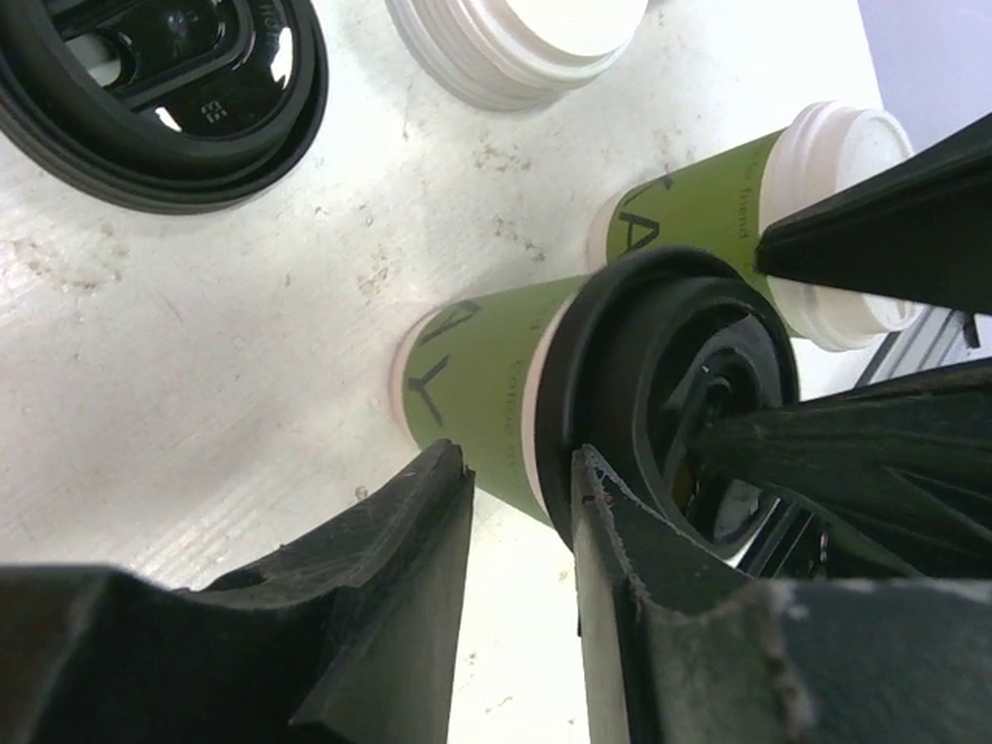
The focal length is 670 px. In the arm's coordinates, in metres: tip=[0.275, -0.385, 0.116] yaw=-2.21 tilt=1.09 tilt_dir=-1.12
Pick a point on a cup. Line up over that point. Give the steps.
Cup: at (709, 208)
Spot straight below the gripper: (516, 456)
Error right in the picture ≈ 0.111 m
Error up in the picture ≈ 0.082 m
Picture right, in the arm's axes = (cos(yaw), sin(yaw)) = (cos(-2.21), sin(-2.21)) = (-0.597, -0.803)
Picture up, in the arm's axes = (-sin(yaw), cos(yaw)) = (0.803, -0.597)
Move = error right × picture right + error up × picture up = 0.111 × (-0.597, -0.803) + 0.082 × (0.803, -0.597) = (0.000, -0.138) m
Target = tip + move = (0.275, -0.385) + (0.000, -0.138) = (0.275, -0.523) m
Distance to move = √(0.000² + (-0.138)²) = 0.138 m
Lined up to begin with (within 0.02 m)? 0.138 ≥ 0.02, so no
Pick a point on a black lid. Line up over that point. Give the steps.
Black lid: at (171, 140)
Spot straight below the gripper: (516, 456)
Error right in the picture ≈ -0.056 m
Error up in the picture ≈ 0.077 m
Picture right, in the arm's axes = (cos(yaw), sin(yaw)) = (cos(-2.21), sin(-2.21)) = (-0.597, -0.803)
Picture up, in the arm's axes = (-sin(yaw), cos(yaw)) = (0.803, -0.597)
Move = error right × picture right + error up × picture up = -0.056 × (-0.597, -0.803) + 0.077 × (0.803, -0.597) = (0.095, -0.001) m
Target = tip + move = (0.275, -0.385) + (0.095, -0.001) = (0.370, -0.386) m
Distance to move = √(0.095² + (-0.001)²) = 0.095 m
Lined up to begin with (within 0.02 m)? 0.095 ≥ 0.02, so no
